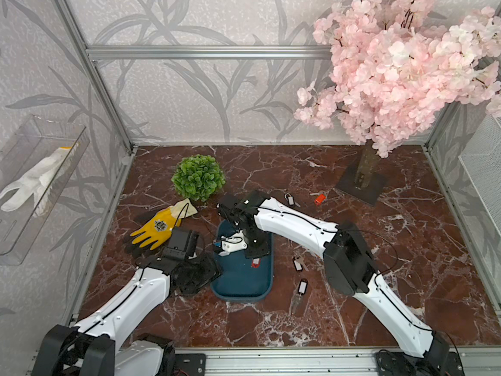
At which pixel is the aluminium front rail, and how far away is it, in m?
(235, 373), 0.760 m
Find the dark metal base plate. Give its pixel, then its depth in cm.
(371, 193), 108.4 cm
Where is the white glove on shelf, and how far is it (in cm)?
(39, 183), 64.6 cm
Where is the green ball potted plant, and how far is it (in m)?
(199, 177), 0.957 m
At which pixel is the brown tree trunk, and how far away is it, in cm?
(362, 178), 105.4 cm
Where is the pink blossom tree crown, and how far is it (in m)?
(385, 90), 0.670 m
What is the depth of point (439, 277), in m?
0.902
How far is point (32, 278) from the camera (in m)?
0.777
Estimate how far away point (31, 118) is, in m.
0.764
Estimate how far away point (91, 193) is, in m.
1.034
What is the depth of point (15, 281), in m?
0.725
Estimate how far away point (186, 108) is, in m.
1.146
